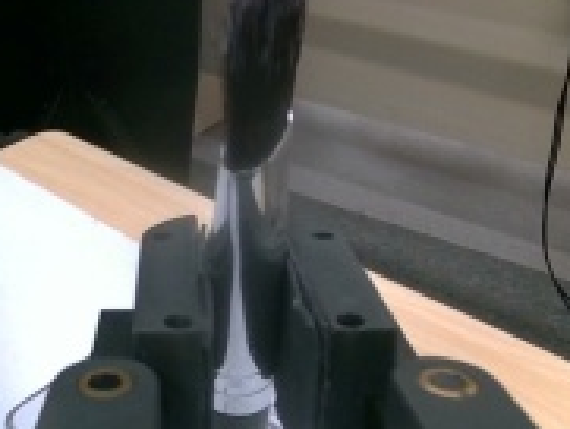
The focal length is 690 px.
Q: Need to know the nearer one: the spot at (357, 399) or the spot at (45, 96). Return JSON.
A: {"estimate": "spot at (357, 399)"}
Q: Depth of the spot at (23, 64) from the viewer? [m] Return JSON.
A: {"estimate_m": 1.037}
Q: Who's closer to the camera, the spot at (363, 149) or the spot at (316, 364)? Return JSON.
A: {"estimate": "spot at (316, 364)"}
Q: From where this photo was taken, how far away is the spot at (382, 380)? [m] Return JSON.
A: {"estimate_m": 0.076}
